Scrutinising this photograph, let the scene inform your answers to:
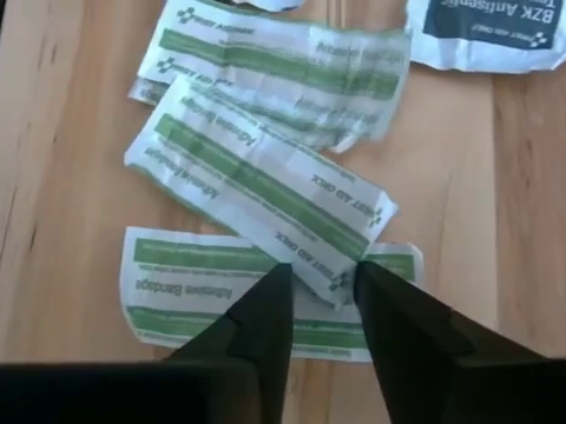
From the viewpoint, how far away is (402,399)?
7.7 cm

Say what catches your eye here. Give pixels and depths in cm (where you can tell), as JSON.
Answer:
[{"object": "green-striped bandage strip", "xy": [264, 193], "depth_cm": 10.3}, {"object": "white square packet", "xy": [498, 27]}]

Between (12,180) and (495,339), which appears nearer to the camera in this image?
(495,339)

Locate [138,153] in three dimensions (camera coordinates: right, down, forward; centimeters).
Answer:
(-4.1, -1.6, 10.9)

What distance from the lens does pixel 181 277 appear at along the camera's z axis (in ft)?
0.34

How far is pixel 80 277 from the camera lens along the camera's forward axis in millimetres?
111

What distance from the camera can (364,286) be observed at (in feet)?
0.32

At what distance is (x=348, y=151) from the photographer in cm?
10.3

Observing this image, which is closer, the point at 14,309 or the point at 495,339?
the point at 495,339

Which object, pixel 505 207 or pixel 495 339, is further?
pixel 505 207

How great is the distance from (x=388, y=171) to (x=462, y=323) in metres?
0.05

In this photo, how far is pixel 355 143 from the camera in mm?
103

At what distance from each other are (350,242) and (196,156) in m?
0.05

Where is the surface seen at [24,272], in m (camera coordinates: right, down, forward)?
(-0.075, 0.018, 0.112)

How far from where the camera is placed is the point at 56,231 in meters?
0.11

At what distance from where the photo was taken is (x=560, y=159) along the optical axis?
0.315 feet

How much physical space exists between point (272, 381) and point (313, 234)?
41mm

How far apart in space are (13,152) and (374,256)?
11.0 cm
